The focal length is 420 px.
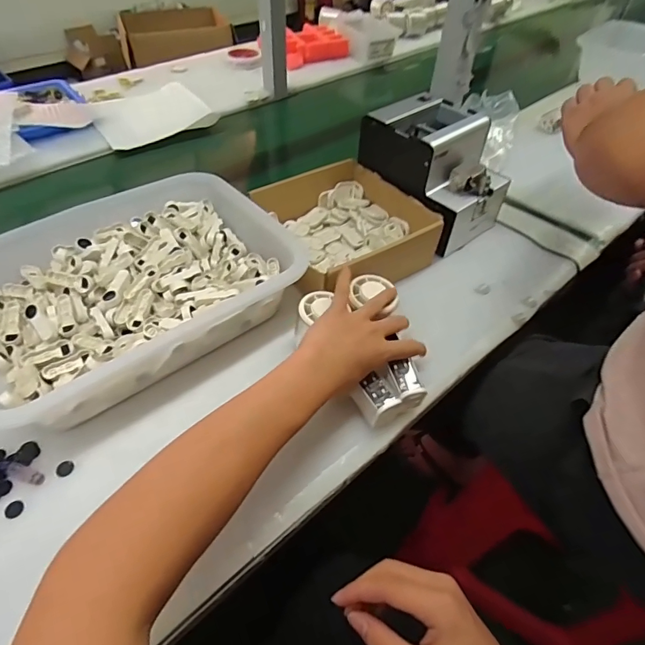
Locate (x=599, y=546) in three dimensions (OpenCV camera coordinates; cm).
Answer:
(29.8, 24.2, 45.6)

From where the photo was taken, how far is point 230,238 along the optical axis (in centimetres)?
55.8

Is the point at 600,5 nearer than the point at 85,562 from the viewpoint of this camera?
No

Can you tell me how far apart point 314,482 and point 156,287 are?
28.0cm

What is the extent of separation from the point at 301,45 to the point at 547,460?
109.7 cm

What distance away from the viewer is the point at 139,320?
1.537ft

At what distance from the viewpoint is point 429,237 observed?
54.8 cm

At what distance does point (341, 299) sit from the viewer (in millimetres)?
427

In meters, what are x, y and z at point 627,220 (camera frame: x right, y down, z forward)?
(0.467, -0.156, 0.671)

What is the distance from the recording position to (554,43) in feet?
5.751

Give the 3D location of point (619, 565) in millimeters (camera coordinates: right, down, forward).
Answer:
(312, 256, 446)

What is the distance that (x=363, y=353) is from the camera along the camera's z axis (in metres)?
0.392

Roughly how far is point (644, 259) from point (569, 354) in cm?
28.1

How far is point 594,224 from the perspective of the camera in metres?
0.668

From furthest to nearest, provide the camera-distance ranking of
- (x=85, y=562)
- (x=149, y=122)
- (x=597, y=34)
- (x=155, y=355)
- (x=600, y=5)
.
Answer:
(x=600, y=5) → (x=597, y=34) → (x=149, y=122) → (x=155, y=355) → (x=85, y=562)

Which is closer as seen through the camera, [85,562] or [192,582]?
[85,562]

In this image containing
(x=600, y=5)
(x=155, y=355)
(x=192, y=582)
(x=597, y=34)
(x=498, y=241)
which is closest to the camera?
(x=192, y=582)

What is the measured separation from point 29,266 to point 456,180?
21.57 inches

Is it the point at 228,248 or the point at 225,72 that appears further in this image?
the point at 225,72

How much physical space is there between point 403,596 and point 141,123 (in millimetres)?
905

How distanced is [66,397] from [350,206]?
0.453 metres

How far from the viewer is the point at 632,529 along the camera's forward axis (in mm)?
404

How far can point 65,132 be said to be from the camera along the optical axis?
78.6 centimetres
